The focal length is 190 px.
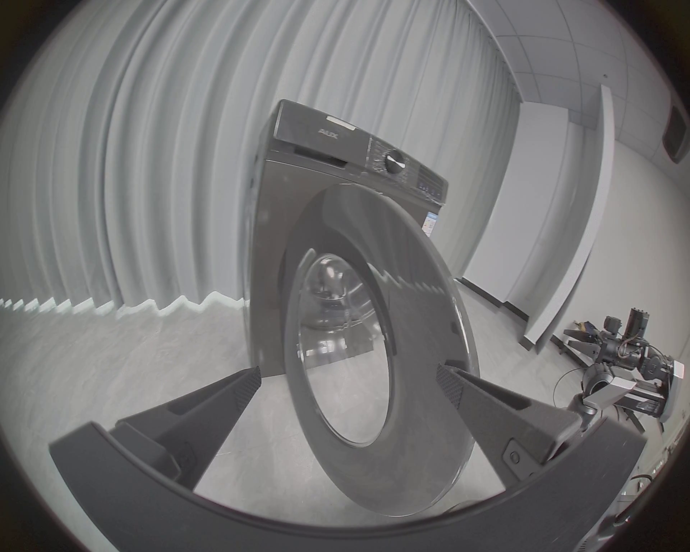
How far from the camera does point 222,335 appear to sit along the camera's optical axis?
28.87 inches

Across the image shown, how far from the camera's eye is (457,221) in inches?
66.59

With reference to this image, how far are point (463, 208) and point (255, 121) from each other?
6.241 ft

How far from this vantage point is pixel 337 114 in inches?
27.71

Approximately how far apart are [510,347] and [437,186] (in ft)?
5.517

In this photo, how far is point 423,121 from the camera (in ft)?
3.092

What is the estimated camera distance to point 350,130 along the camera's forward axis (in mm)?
341

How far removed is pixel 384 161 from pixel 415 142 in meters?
0.927

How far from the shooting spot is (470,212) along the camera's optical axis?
173.4 centimetres

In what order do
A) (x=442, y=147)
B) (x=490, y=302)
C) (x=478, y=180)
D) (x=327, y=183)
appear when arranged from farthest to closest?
(x=490, y=302) → (x=478, y=180) → (x=442, y=147) → (x=327, y=183)

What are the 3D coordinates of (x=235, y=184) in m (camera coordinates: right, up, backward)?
(-0.459, 0.388, -0.670)

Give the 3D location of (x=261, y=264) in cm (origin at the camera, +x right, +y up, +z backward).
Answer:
(-18.8, 2.6, -40.5)

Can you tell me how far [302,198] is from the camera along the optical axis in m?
0.374

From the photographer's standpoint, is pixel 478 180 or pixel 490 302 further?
pixel 490 302

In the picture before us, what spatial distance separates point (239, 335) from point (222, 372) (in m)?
0.205

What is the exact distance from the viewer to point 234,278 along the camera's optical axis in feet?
2.861

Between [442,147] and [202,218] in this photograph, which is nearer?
[202,218]
